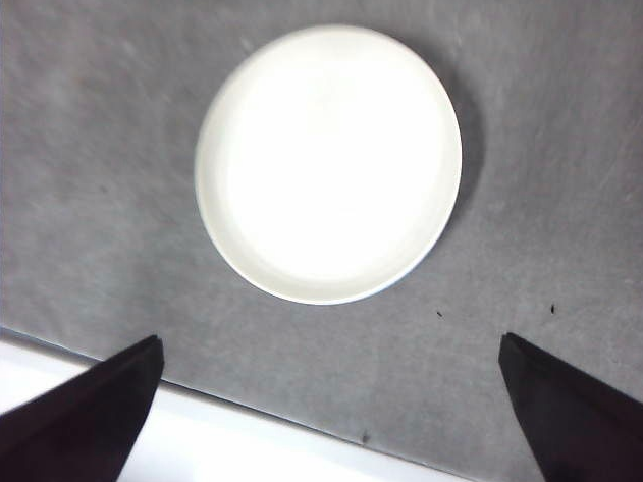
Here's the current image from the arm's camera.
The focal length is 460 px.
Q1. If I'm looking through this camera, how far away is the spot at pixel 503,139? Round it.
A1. Approx. 33 centimeters

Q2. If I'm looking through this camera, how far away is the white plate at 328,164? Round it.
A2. Approx. 36 centimeters

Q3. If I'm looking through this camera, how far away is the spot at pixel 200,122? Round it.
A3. Approx. 40 centimeters

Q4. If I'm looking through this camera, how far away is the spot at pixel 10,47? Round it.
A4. Approx. 47 centimeters

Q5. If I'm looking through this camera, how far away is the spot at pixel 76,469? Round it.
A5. Approx. 9 centimeters

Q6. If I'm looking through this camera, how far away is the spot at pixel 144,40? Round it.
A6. Approx. 42 centimeters

